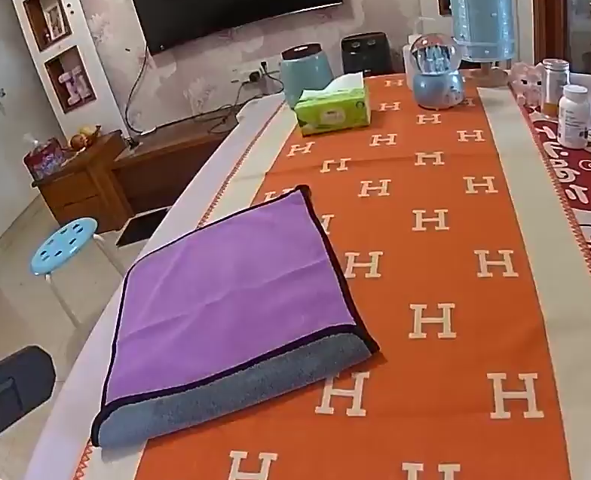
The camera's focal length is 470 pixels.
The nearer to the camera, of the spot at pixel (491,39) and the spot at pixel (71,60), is the spot at pixel (491,39).
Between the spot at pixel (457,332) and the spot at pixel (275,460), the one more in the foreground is the spot at pixel (275,460).
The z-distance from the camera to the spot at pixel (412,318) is 43.4 cm.
